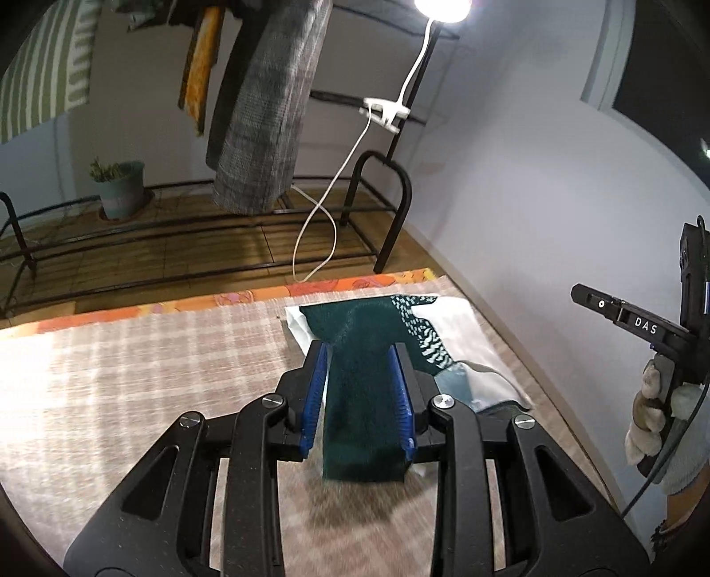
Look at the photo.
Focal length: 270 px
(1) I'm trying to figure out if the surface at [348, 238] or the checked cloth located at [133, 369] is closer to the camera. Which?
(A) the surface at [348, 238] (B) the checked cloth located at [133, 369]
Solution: B
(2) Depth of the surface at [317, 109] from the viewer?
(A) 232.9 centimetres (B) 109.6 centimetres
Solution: B
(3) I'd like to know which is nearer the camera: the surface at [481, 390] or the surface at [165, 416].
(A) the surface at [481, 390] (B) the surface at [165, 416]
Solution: B
